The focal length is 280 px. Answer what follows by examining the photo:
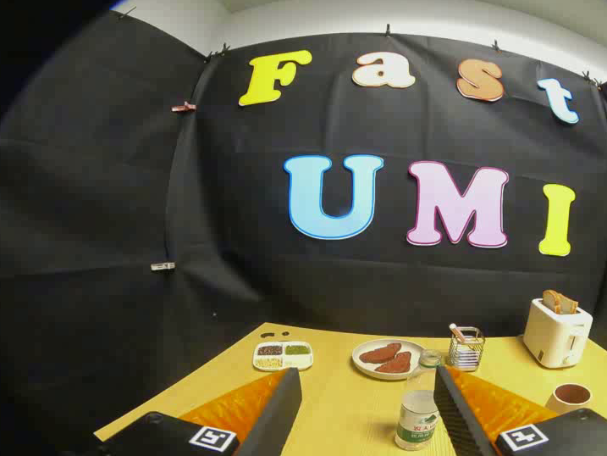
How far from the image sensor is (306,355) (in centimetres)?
62.5

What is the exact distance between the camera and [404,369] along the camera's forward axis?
52.7 cm

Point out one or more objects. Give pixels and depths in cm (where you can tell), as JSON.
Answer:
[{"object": "small wire basket", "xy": [466, 347]}, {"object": "bottle", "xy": [418, 411], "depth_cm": 25.0}, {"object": "round brown-rimmed cup", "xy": [570, 398]}, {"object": "boxy cream toaster", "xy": [557, 332], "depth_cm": 39.5}]

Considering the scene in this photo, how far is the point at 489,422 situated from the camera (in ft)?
0.189

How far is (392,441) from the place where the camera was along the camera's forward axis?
296 millimetres

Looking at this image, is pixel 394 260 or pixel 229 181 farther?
pixel 229 181

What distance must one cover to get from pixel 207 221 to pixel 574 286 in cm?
144.7

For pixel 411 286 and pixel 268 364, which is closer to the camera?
pixel 268 364

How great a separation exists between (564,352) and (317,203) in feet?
2.840

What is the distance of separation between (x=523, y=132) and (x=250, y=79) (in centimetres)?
111.6

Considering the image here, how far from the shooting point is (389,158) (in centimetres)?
84.6

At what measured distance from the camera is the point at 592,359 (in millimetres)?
340

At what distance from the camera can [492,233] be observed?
2.445 ft

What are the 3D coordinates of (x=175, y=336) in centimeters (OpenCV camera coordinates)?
(-51.1, 43.1, 89.7)

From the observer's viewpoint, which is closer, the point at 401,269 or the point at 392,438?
the point at 392,438

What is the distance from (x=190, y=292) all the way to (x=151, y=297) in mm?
161

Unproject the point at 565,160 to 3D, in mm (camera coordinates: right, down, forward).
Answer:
(986, -362, 696)

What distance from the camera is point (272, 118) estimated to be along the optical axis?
0.966 meters
